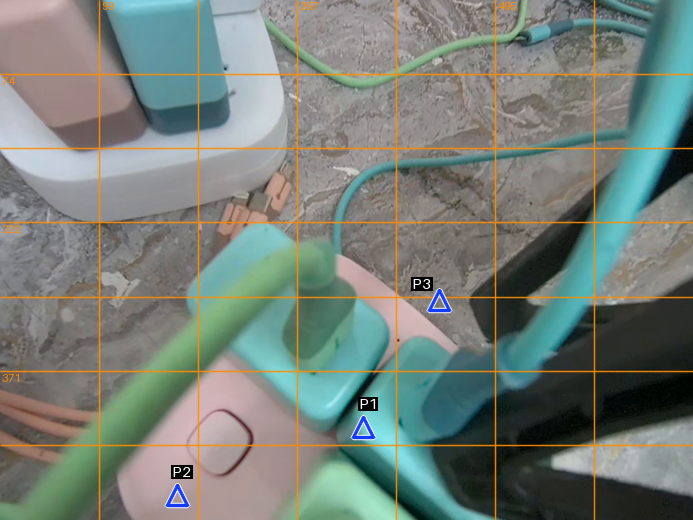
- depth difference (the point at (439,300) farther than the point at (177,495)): 0.077 m
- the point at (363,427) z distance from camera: 0.082 m
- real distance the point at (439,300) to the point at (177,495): 0.117 m
